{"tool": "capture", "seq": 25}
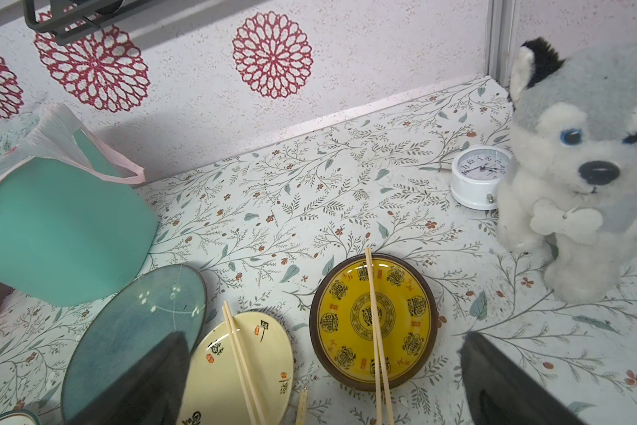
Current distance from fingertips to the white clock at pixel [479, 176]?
Looks like 15.2 inches.
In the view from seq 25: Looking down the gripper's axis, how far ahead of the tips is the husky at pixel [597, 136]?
The husky at pixel [597, 136] is 5.9 inches ahead.
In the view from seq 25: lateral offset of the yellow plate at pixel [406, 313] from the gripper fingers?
Something like 3.7 inches right.
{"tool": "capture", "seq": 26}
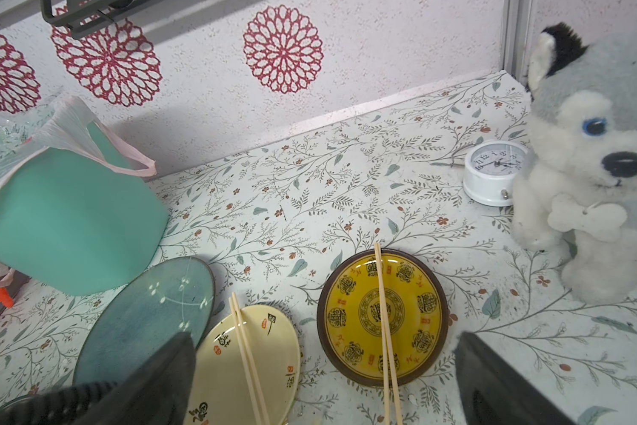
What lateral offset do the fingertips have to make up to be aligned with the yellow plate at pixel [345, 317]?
Close to 0.9 inches right.
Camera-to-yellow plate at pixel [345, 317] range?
That's 13.9 inches.
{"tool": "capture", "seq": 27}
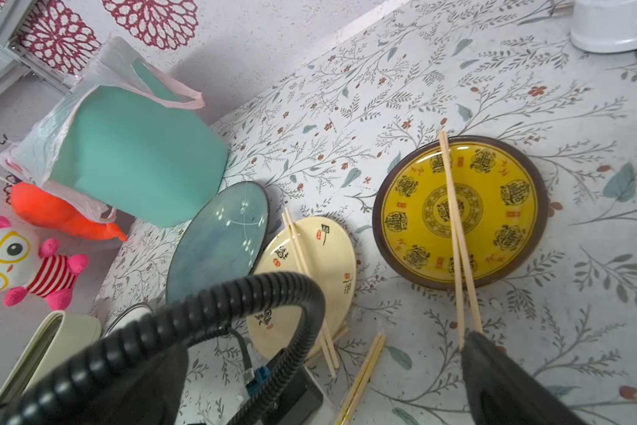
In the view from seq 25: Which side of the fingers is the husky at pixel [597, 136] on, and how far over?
8.1 inches right to line up with the husky at pixel [597, 136].
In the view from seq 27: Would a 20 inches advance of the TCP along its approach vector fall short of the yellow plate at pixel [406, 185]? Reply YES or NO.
NO.
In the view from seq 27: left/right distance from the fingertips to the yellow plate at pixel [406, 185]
Close to 3.5 inches right.
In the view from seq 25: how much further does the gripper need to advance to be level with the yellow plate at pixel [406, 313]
Approx. 7.1 inches.
